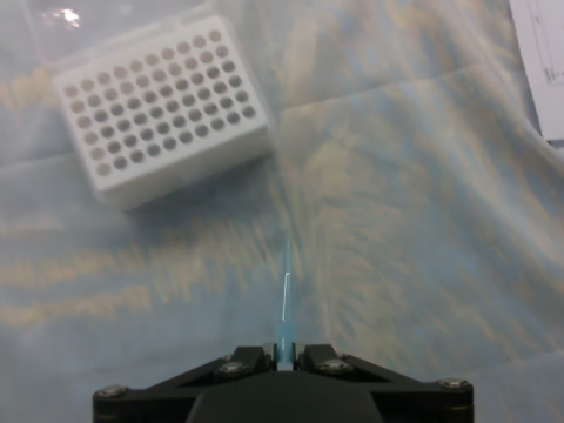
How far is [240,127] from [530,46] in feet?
0.756

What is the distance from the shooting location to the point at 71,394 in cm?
36.1

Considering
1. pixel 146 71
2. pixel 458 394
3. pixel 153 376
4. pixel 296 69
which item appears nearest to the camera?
pixel 458 394

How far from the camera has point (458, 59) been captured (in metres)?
0.388

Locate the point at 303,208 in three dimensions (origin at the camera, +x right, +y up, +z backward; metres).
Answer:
(0.016, 0.002, -0.377)

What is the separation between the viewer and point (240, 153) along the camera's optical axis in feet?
1.173

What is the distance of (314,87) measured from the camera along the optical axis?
0.387m

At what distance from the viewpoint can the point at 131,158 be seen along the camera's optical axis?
0.323m

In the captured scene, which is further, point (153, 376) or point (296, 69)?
point (296, 69)

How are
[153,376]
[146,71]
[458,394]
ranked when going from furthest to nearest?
[153,376] > [146,71] > [458,394]

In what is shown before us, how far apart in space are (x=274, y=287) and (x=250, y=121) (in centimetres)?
11.8

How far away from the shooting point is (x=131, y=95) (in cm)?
32.7

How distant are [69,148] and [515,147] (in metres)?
0.317

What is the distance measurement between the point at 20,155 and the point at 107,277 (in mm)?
106

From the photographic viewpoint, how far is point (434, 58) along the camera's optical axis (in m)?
0.389

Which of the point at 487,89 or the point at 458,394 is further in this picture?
the point at 487,89

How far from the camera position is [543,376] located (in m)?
0.364

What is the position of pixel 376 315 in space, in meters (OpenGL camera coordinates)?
(0.066, -0.072, -0.369)

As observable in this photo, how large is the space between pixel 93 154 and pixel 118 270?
0.089 metres

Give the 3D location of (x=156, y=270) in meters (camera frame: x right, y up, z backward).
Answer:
(-0.087, -0.041, -0.371)

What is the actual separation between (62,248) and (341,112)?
0.218 meters

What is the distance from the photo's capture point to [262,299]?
369 millimetres

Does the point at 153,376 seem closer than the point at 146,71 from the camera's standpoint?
No
